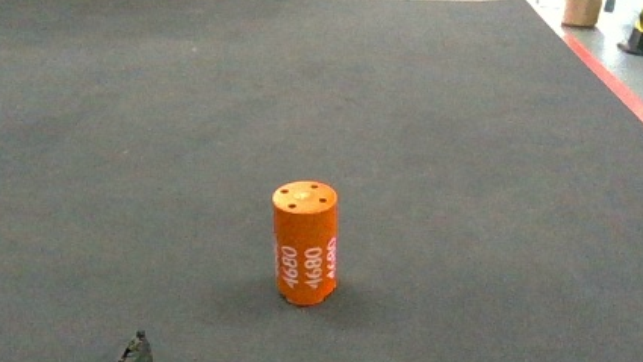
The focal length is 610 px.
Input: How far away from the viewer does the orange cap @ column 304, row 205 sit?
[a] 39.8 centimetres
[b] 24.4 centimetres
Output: a
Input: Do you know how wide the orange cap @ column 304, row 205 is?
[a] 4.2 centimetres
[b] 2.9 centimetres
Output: a
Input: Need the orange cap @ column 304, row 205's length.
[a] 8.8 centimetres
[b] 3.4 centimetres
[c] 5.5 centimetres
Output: a
